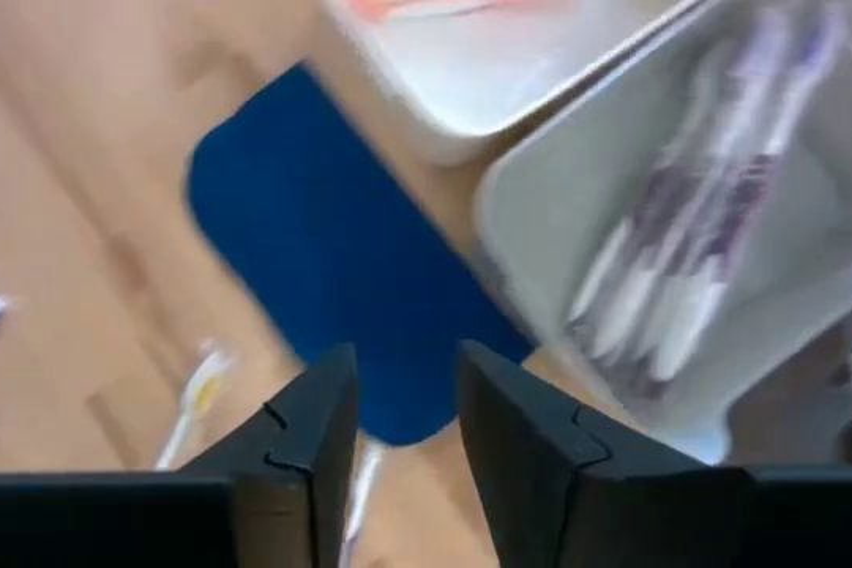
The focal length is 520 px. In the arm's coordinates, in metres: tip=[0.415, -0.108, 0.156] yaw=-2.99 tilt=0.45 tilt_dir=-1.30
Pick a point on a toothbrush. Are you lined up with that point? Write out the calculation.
Toothbrush: pixel (709, 275)
Going straight down, the gripper lands at: (407, 341)
Error right in the picture ≈ 0.133 m
Error up in the picture ≈ 0.029 m
Picture right, in the arm's axes = (cos(yaw), sin(yaw)) = (cos(-2.99), sin(-2.99)) = (-0.989, -0.151)
Picture up, in the arm's axes = (-sin(yaw), cos(yaw)) = (0.151, -0.989)
Move = error right · picture right + error up · picture up = 0.133 · (-0.989, -0.151) + 0.029 · (0.151, -0.989) = (-0.127, -0.049) m
Goal = tip + move = (0.415, -0.108) + (-0.127, -0.049) = (0.288, -0.157) m
Distance to move = √((-0.127)² + (-0.049)²) = 0.136 m
Lined up (within 0.02 m)? 0.136 ≥ 0.02, so no
